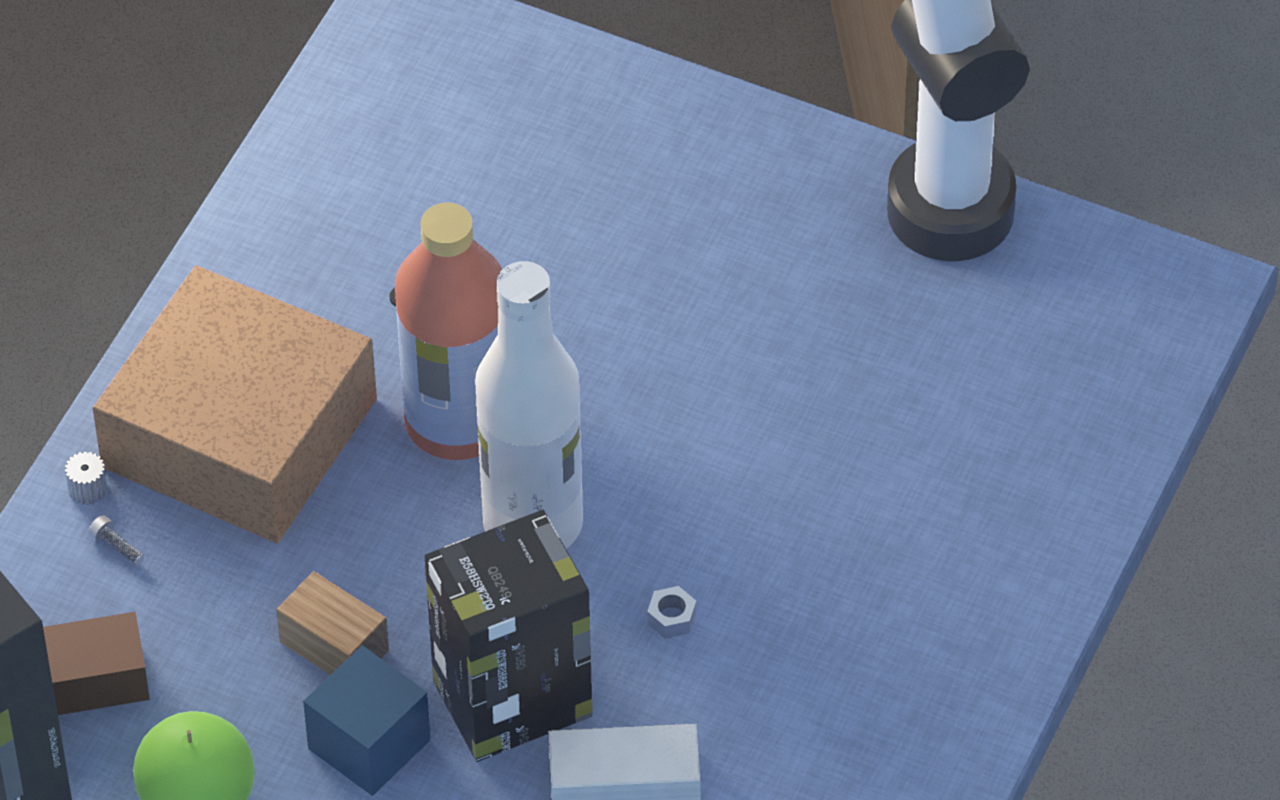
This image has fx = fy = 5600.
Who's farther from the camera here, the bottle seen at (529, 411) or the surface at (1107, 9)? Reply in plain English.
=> The surface at (1107, 9) is farther.
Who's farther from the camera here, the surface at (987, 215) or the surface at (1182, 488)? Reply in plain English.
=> The surface at (1182, 488) is farther.
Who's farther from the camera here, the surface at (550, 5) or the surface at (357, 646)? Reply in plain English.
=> The surface at (550, 5) is farther.
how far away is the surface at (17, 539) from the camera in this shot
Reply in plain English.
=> It's roughly 334 cm from the lens.
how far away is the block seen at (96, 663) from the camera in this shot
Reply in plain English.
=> Roughly 325 cm.
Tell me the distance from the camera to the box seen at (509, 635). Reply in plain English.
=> 316 cm, roughly.
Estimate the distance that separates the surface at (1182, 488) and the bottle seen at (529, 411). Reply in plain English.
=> Close to 127 cm.
